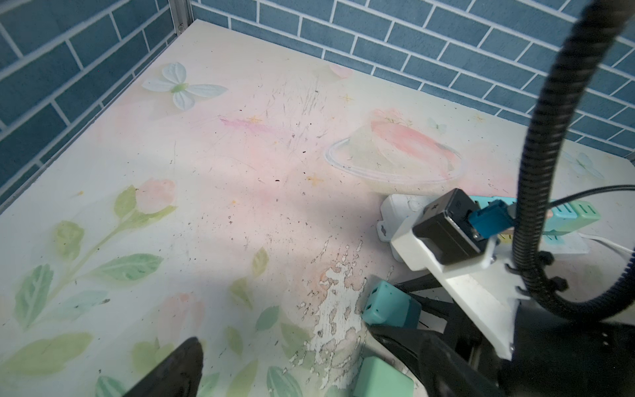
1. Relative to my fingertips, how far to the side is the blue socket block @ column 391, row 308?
Right: 3.3 inches.
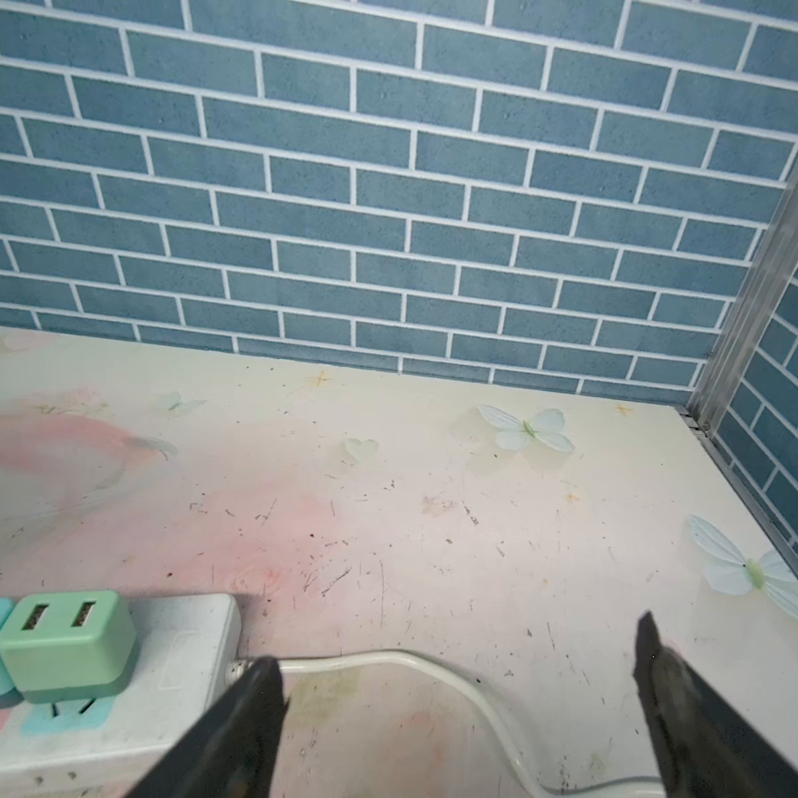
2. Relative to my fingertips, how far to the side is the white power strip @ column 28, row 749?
Left: 7.5 inches.
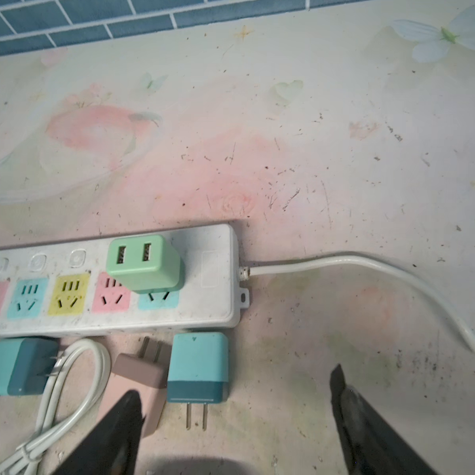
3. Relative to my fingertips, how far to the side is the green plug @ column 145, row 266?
Left: 2.2 inches.
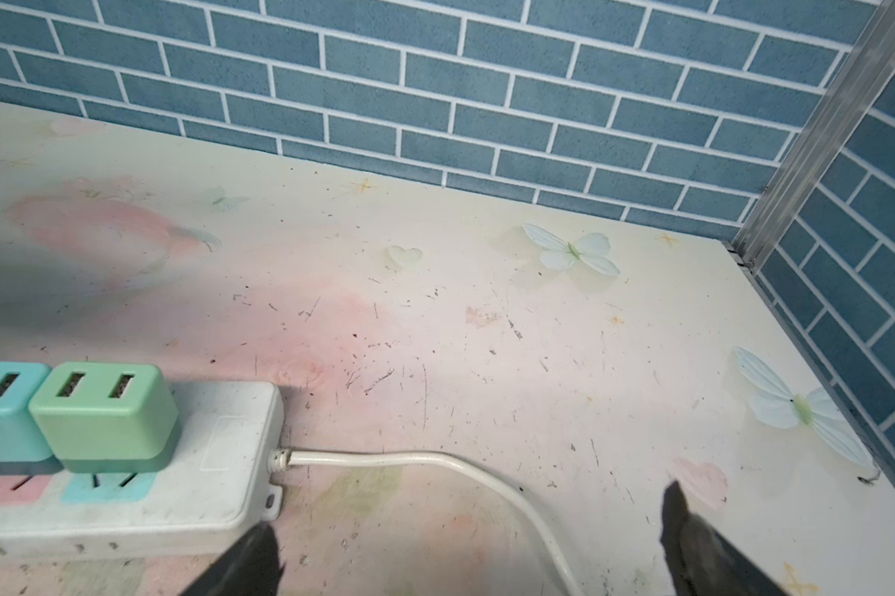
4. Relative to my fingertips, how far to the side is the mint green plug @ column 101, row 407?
Left: 5.8 inches.
